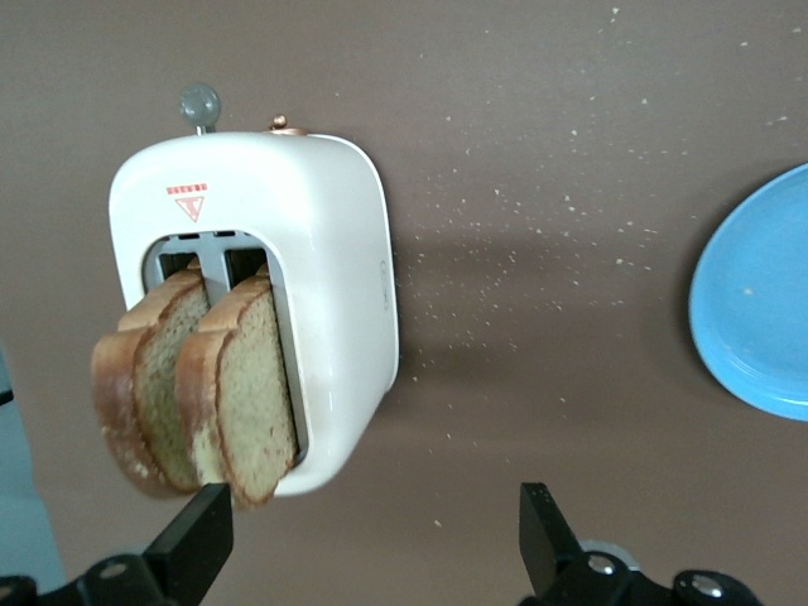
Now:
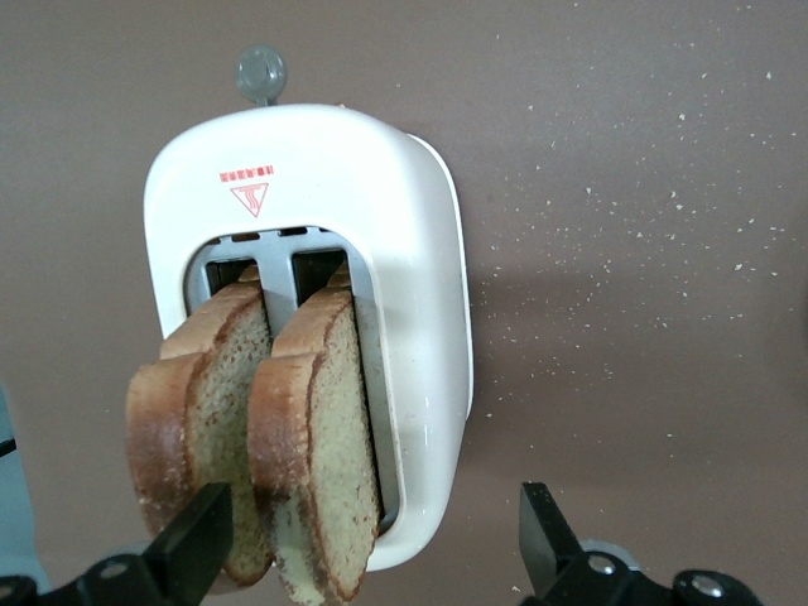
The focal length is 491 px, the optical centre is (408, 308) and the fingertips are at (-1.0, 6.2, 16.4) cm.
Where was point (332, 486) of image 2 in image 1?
[242, 424]
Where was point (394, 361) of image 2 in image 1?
[301, 335]
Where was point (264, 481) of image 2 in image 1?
[186, 417]
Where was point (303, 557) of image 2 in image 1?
[215, 469]
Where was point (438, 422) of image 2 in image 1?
[341, 381]
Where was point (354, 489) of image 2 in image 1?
[267, 429]
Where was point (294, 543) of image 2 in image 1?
[208, 459]
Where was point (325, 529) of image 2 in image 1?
[232, 452]
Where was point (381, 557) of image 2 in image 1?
[293, 482]
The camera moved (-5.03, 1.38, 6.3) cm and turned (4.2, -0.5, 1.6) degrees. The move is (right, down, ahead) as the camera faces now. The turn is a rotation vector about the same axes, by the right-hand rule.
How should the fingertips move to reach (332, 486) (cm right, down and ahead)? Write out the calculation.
Match in image 1: (242, 424)
Lens distortion: small
Corrected for the turn = (242, 424) rotated by (-4.2, 0.5, -1.6) degrees = (247, 467)
Disparity in x = 247 - 332 = -85 px
Pixels from centre = 247 - 408 = -161 px
Depth = (focal length × move right - pixels from centre × move ahead) / disparity = (491 × (-5.03) - (-161) × 6.3) / (-85) = (-2469.73 - (-1014.3)) / (-85) = -1455.43 / (-85) = 17.1 cm
Right of the camera = (x - centre x) × depth / focal length = (332 - 408) × 17.1 / 491 = -2.6 cm
Down from the camera = (y - centre y) × depth / focal length = (486 - 308) × 17.1 / 491 = 6.2 cm
Offset = (right, down, depth) - fingertips = (-2.6, 6.2, 17.1) - (-1.0, 6.2, 16.4) = (-1.6, 0.0, 0.7) cm
Would closing now pinch that exact spot? maybe
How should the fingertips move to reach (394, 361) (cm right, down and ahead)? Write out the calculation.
Match in image 1: (301, 335)
Lens distortion: small
Corrected for the turn = (301, 335) rotated by (-4.2, 0.5, -1.6) degrees = (306, 374)
Disparity in x = 306 - 394 = -88 px
Pixels from centre = 306 - 408 = -102 px
Depth = (focal length × move right - pixels from centre × move ahead) / disparity = (491 × (-5.03) - (-102) × 6.3) / (-88) = (-2469.73 - (-642.6)) / (-88) = -1827.13 / (-88) = 20.8 cm
Right of the camera = (x - centre x) × depth / focal length = (394 - 408) × 20.8 / 491 = -0.6 cm
Down from the camera = (y - centre y) × depth / focal length = (361 - 308) × 20.8 / 491 = 2.2 cm
Offset = (right, down, depth) - fingertips = (-0.6, 2.2, 20.8) - (-1.0, 6.2, 16.4) = (0.4, -4.0, 4.4) cm
Would closing now pinch that exact spot? no
